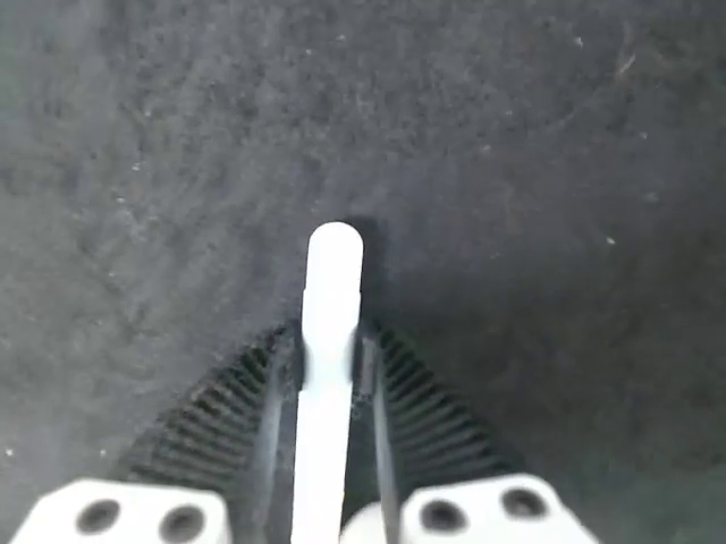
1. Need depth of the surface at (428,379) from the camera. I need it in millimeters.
111 millimeters
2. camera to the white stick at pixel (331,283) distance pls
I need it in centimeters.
12.5 centimeters
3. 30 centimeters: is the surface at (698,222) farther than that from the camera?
no
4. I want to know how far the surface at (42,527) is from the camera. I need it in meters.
0.070 meters
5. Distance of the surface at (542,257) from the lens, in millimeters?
121 millimeters
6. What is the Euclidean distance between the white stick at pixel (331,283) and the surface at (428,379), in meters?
0.033 meters
